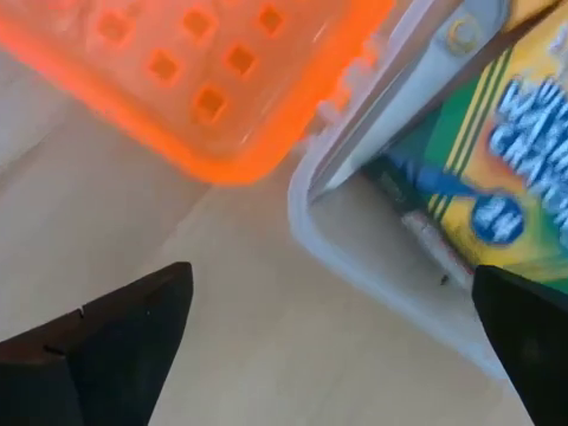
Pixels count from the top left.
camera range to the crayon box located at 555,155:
11 cm
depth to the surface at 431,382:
14 cm
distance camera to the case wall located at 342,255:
14 cm
